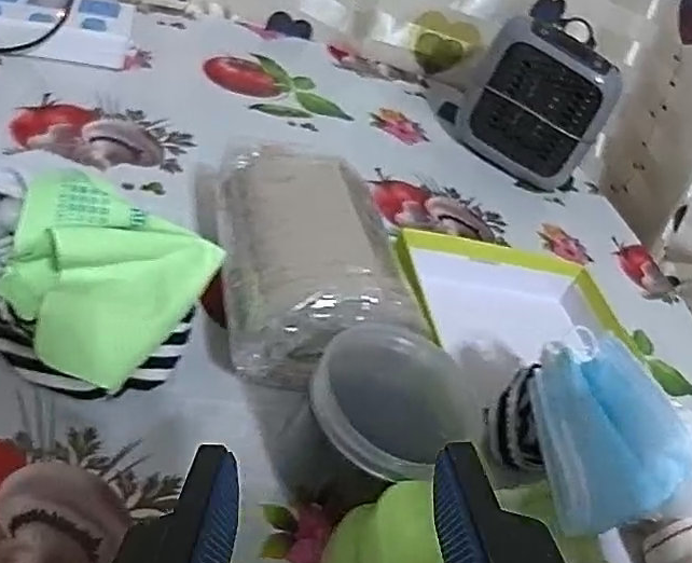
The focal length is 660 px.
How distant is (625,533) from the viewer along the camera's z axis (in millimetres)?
315

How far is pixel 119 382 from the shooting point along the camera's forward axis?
25.4 cm

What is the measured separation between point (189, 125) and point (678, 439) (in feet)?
1.17

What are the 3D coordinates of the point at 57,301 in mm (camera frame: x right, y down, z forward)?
(-115, 8, 248)

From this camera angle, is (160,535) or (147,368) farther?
(147,368)

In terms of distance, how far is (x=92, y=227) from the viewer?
0.26 m

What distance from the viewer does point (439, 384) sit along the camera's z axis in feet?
0.86

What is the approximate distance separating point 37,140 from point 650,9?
0.63m

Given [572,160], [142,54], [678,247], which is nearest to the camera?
[142,54]

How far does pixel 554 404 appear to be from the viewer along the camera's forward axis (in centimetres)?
28.4

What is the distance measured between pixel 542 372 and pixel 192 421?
16.1 centimetres

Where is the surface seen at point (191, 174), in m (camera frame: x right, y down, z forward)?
(-0.095, -0.066, 0.399)

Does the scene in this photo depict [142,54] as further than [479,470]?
Yes

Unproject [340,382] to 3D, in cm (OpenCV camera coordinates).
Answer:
(-0.2, 3.7, 24.4)

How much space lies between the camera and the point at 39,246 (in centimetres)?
25.2

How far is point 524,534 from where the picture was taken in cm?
9.2

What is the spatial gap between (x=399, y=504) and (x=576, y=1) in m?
0.59

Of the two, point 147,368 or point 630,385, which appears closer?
point 147,368

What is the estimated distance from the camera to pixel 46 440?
0.785 ft

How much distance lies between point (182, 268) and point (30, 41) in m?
0.27

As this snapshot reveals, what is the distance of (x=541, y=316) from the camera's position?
0.43 m

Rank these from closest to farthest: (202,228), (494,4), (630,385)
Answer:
(630,385)
(202,228)
(494,4)

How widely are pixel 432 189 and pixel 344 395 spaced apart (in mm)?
295
